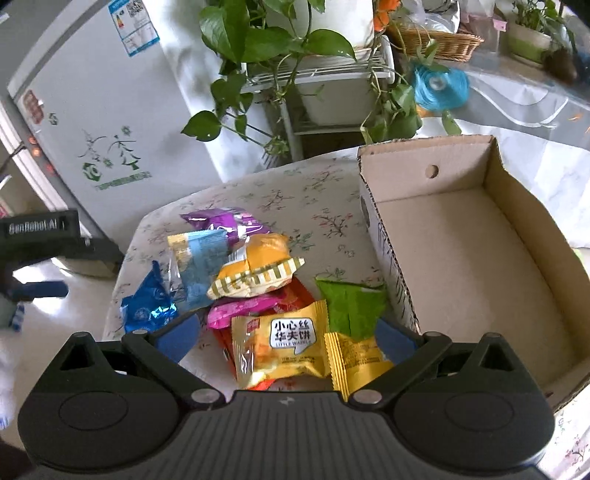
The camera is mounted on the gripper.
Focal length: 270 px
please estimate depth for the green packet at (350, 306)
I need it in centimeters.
22.8 cm

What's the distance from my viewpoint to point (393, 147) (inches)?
10.5 in

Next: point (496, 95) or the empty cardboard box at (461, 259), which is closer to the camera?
the empty cardboard box at (461, 259)

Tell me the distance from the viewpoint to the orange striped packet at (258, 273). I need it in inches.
8.6 in

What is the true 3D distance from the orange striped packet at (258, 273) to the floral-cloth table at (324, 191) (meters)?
0.218 m

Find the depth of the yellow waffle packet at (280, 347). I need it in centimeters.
20.4 cm

